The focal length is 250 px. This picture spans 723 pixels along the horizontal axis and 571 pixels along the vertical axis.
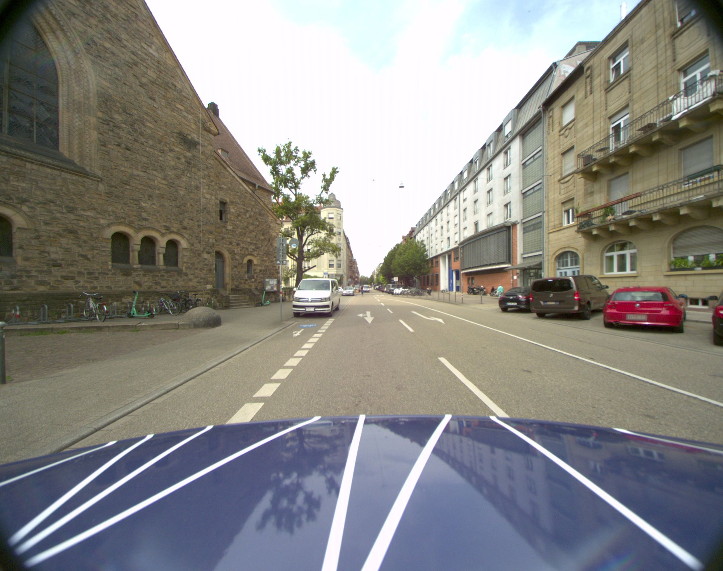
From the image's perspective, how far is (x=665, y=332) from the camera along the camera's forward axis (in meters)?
8.43

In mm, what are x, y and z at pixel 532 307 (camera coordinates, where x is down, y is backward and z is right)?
(852, -11412, 7635)

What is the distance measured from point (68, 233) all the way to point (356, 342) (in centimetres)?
1191

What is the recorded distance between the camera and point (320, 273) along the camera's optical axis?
56.3 meters

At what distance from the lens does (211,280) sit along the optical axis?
14.9 m

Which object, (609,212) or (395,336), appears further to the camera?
(609,212)

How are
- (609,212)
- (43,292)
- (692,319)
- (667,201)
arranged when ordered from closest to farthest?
(43,292) < (692,319) < (667,201) < (609,212)

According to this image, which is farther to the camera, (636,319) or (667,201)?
(667,201)

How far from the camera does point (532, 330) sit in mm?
9450

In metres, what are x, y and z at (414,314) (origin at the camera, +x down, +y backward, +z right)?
(1.49, -14.24, 2.88)

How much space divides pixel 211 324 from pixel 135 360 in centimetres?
343

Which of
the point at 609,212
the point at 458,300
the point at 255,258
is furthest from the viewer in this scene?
the point at 458,300

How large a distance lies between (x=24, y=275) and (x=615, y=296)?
20.3 meters

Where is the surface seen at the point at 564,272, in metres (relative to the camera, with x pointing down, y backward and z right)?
(-1.17, -18.86, 15.00)

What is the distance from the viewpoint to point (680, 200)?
447 inches

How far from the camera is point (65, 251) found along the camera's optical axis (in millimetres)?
9699

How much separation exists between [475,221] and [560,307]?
25.4 m

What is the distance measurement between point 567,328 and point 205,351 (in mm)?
12408

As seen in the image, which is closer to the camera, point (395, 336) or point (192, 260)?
point (395, 336)

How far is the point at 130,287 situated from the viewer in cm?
1150

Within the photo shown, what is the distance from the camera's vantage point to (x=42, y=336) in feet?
22.5

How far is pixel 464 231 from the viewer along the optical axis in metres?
37.2

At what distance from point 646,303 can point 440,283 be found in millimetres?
41413
